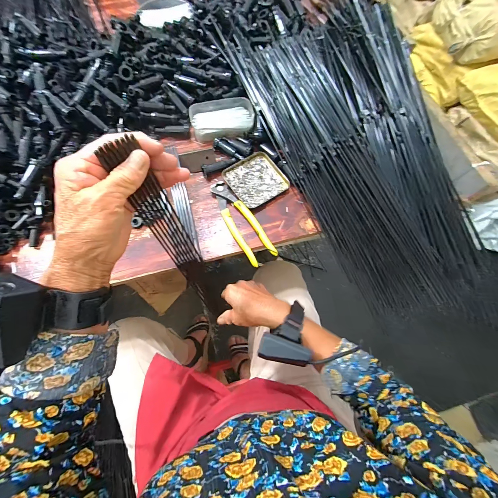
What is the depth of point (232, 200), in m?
0.411
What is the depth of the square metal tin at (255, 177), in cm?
45.2
